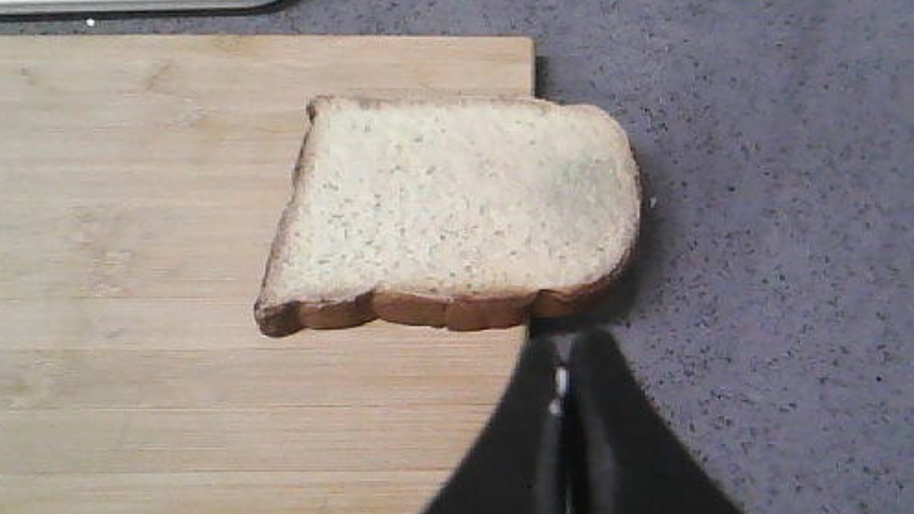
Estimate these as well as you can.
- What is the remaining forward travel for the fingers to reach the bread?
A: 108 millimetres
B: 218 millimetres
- B: 218 millimetres
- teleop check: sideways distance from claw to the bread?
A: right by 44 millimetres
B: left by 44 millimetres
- B: left by 44 millimetres
